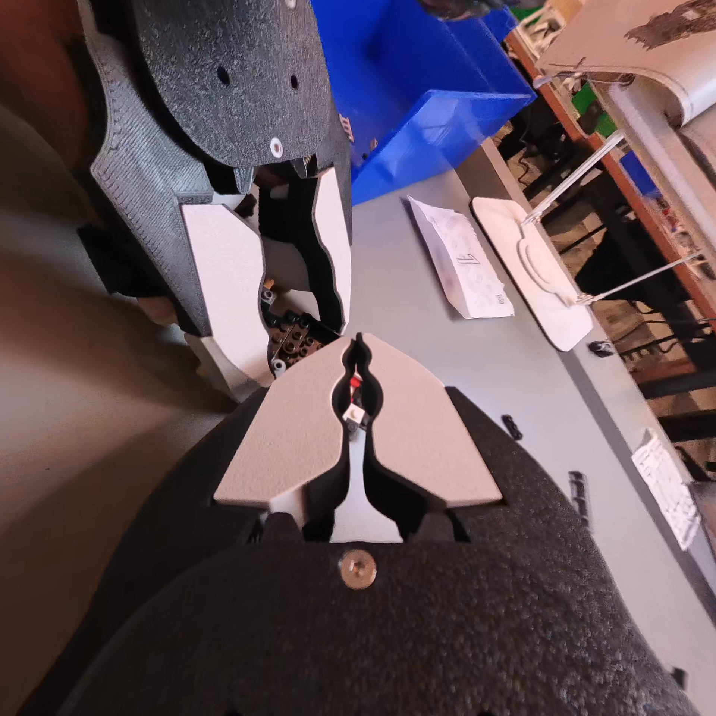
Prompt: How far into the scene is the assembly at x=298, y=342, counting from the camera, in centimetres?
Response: 17

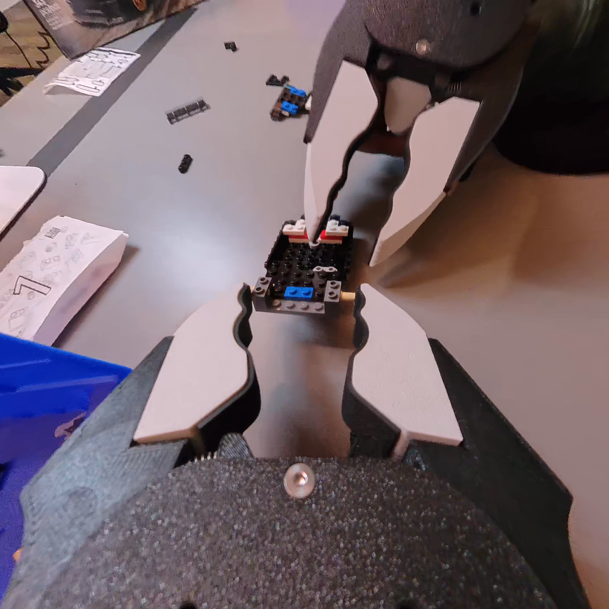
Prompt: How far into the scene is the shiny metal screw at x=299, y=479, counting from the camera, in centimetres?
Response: 5

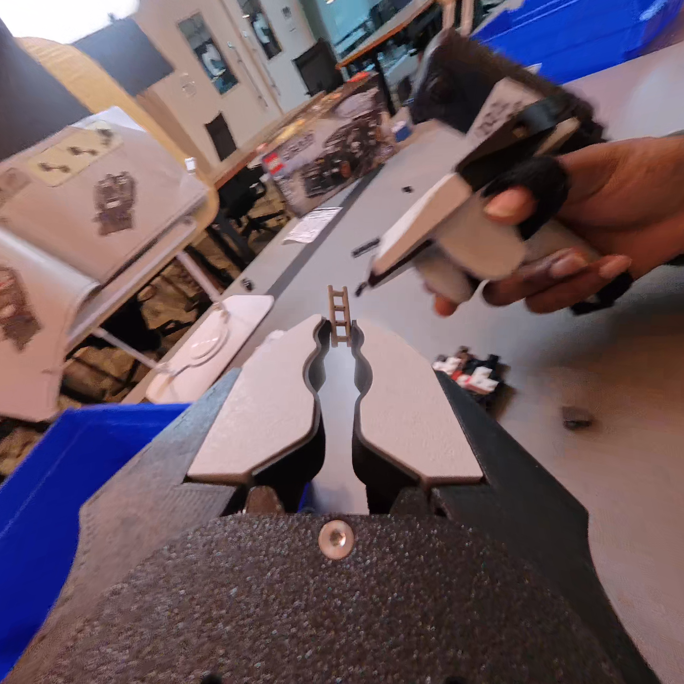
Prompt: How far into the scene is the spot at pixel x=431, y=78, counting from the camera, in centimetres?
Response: 19

